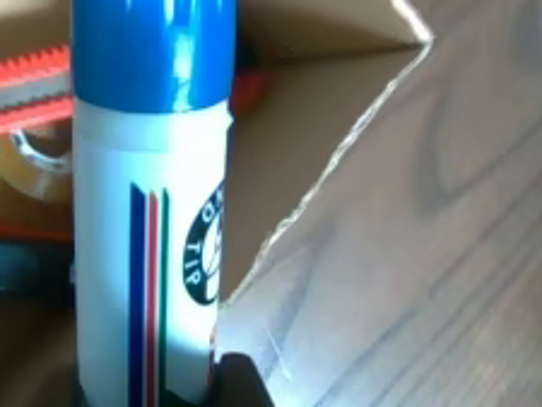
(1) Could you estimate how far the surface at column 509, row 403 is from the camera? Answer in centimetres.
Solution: 41.8 cm
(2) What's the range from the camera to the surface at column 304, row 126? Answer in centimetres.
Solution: 25.8 cm
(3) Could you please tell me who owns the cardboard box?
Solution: Sorry, the photo can't tell.
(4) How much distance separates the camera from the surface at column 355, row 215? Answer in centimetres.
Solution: 36.2 cm
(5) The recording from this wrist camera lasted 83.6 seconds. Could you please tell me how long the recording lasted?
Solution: The recording lasted 83.6 seconds.
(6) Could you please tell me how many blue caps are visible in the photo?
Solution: One blue cap
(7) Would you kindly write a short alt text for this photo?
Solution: A white, blue-capped marker in front of an open cardboard box on a wood-grain surface.
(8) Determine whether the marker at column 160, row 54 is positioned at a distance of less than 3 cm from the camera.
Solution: no
